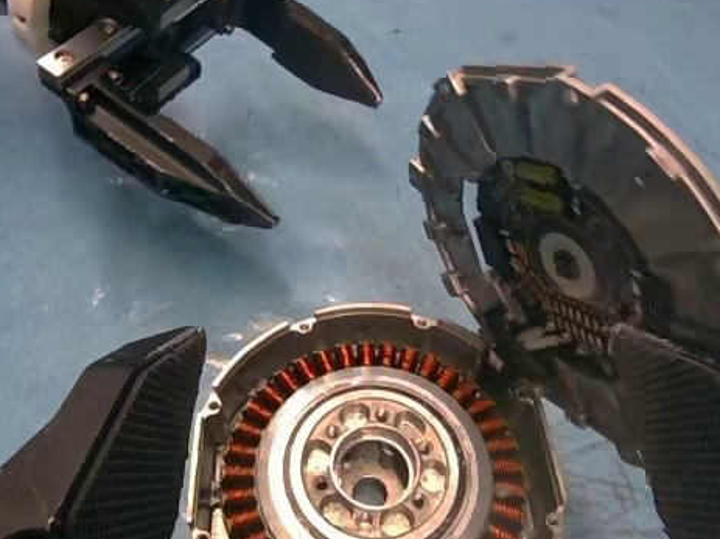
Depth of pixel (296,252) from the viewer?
Pixel (296,252) lies at roughly 0.238 meters from the camera.
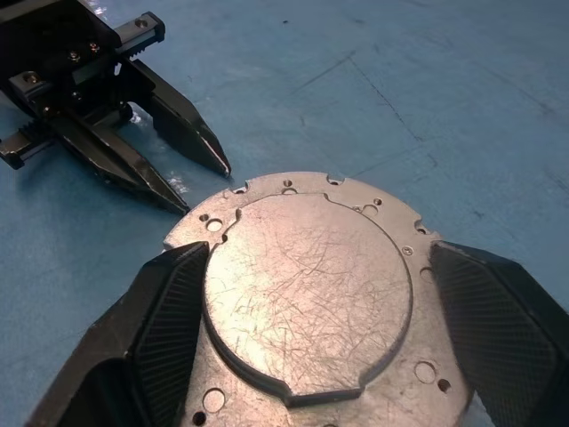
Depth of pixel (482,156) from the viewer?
Pixel (482,156) lies at roughly 0.192 meters from the camera.
